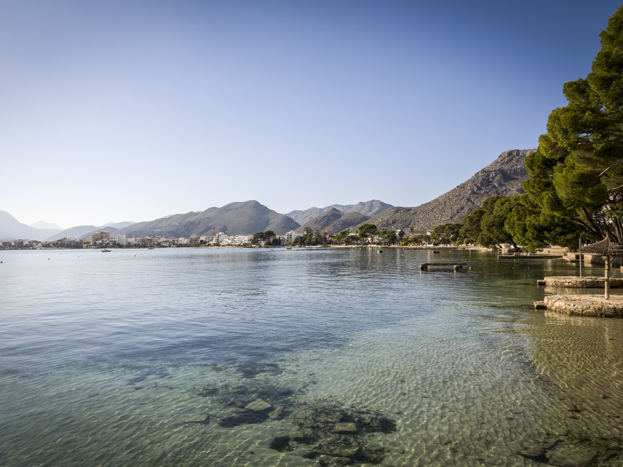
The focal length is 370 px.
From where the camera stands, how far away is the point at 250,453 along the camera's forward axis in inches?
247

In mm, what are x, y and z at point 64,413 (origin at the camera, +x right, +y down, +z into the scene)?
(-5286, 3846, 7756)

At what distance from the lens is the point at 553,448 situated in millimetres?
6270

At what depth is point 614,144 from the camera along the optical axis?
872 inches

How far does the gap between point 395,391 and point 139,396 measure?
6.14 meters

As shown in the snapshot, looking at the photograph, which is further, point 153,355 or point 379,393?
point 153,355

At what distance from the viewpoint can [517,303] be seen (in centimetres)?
2211

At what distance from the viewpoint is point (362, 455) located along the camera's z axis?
613 centimetres

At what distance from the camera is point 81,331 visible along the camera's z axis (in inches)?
631

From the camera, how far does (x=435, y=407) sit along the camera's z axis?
8.04m

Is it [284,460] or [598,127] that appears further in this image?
[598,127]

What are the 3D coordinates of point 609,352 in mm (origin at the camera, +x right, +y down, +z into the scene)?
(9206, 3684, 11731)

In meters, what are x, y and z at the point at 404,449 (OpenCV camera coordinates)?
(1.57, 3.69, 6.37)

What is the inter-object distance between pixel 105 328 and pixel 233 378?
10073 millimetres

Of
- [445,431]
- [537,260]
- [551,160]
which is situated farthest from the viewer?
[537,260]

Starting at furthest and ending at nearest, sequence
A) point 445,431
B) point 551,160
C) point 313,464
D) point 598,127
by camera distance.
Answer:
point 551,160
point 598,127
point 445,431
point 313,464

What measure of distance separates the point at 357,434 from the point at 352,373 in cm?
348

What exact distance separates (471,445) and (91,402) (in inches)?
317

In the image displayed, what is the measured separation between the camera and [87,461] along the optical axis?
5.97 metres

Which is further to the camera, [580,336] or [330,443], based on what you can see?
[580,336]

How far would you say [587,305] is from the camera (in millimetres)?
17548

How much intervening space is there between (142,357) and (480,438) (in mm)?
10165

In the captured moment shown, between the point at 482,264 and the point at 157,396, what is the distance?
5825cm
